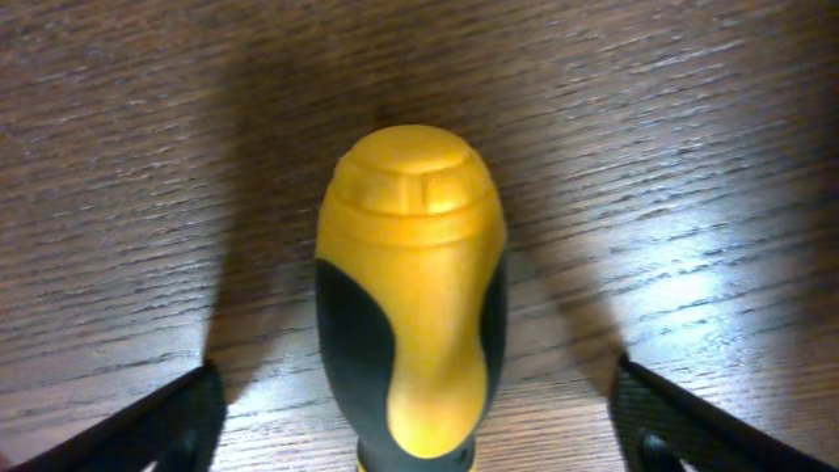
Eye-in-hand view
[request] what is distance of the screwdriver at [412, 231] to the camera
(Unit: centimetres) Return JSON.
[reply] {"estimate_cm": 5.2}
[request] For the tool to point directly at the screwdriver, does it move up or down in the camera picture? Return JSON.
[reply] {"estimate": "up"}
